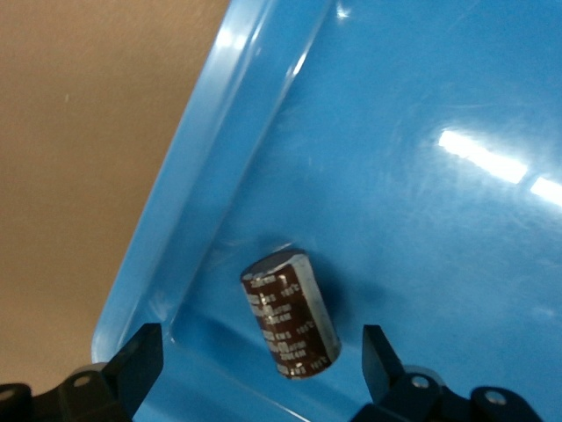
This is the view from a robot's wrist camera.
**Depth of the point at (502, 381) from the viewer?**
15.4cm

**Depth of the brown cylindrical capacitor at (291, 324) from the viewer?**
13.0cm

**Depth of the point at (162, 99) from the viewer?**
15.1cm

**Depth of the point at (144, 41) from the viewer?**
14.7cm

**Depth of the point at (153, 211) from the viewer?**
12.9cm

**Depth of the point at (32, 302) from the viewer?**
18.7cm

**Which is farther from the spot the photo was taken from, the point at (190, 336) or the point at (446, 294)?**
The point at (190, 336)

